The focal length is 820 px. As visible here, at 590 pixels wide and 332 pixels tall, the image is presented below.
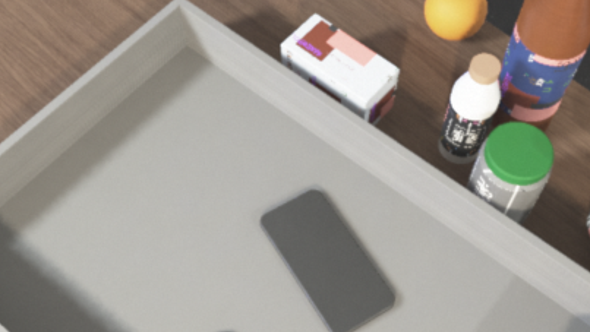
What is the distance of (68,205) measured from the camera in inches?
35.36

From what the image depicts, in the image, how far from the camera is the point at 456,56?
1.007m

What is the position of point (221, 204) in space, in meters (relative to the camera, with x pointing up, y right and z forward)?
(-0.042, -0.079, 0.899)

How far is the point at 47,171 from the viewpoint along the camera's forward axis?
3.016 ft

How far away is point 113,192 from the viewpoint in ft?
2.974

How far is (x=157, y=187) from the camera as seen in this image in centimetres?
90.9

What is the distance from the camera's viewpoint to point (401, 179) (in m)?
0.881

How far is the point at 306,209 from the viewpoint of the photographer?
886 millimetres

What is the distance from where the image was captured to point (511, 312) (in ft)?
2.742

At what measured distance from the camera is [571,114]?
0.964 m

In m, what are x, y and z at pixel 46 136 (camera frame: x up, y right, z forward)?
(0.031, -0.265, 0.890)

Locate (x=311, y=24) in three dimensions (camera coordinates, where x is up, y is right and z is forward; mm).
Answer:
(161, 19, 936)

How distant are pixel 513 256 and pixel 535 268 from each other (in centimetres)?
2.5
